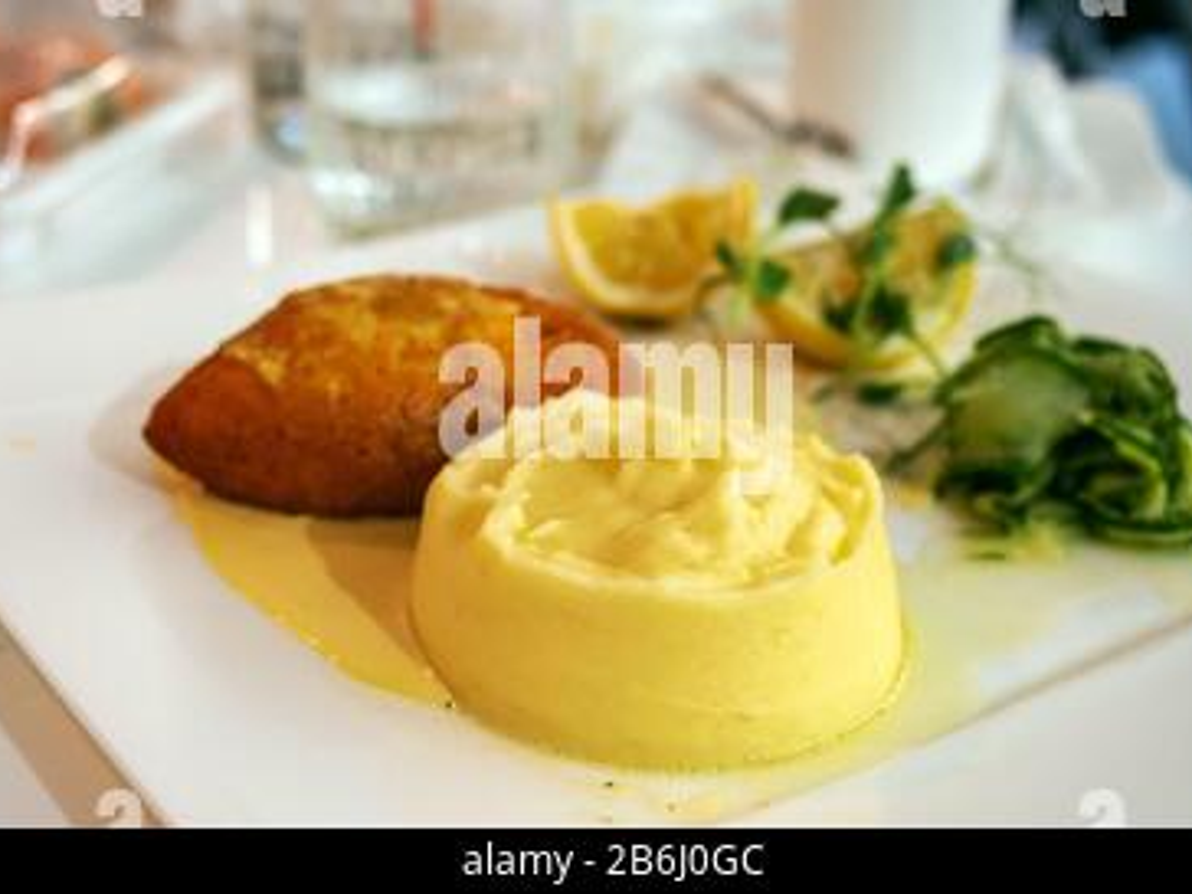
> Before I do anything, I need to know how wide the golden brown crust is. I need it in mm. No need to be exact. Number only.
52
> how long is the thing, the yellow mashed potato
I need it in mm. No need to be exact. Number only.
94
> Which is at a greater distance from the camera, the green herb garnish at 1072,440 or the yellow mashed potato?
green herb garnish
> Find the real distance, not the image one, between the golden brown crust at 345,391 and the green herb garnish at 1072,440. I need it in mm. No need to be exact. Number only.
161
